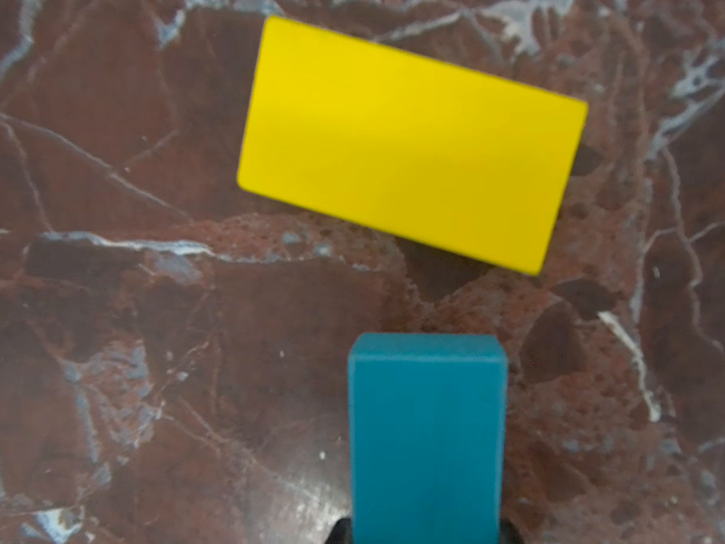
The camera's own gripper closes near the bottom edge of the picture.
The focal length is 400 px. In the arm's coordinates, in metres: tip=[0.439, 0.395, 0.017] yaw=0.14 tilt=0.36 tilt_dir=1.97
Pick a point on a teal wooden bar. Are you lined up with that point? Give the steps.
Teal wooden bar: pixel (425, 441)
Going straight down, the gripper lands at: (425, 532)
Error right in the picture ≈ 0.002 m
Error up in the picture ≈ 0.028 m
Picture right, in the arm's axes = (cos(yaw), sin(yaw)) = (cos(0.14), sin(0.14)) = (0.990, 0.140)
Picture up, in the arm's axes = (-sin(yaw), cos(yaw)) = (-0.140, 0.990)
Move = error right * picture right + error up * picture up = 0.002 * (0.990, 0.140) + 0.028 * (-0.140, 0.990) = (-0.002, 0.028) m
Target = tip + move = (0.439, 0.395) + (-0.002, 0.028) = (0.437, 0.423) m
Distance to move = sqrt((-0.002)^2 + 0.028^2) = 0.028 m
Lined up (within 0.02 m)? 0.028 >= 0.02, so no
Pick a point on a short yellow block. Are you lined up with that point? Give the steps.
Short yellow block: pixel (410, 142)
Going straight down, the gripper lands at: (425, 532)
Error right in the picture ≈ -0.001 m
Error up in the picture ≈ 0.080 m
Picture right, in the arm's axes = (cos(yaw), sin(yaw)) = (cos(0.14), sin(0.14)) = (0.990, 0.140)
Picture up, in the arm's axes = (-sin(yaw), cos(yaw)) = (-0.140, 0.990)
Move = error right * picture right + error up * picture up = -0.001 * (0.990, 0.140) + 0.080 * (-0.140, 0.990) = (-0.012, 0.079) m
Target = tip + move = (0.439, 0.395) + (-0.012, 0.079) = (0.427, 0.474) m
Distance to move = sqrt((-0.012)^2 + 0.079^2) = 0.080 m
Lined up (within 0.02 m)? 0.080 >= 0.02, so no
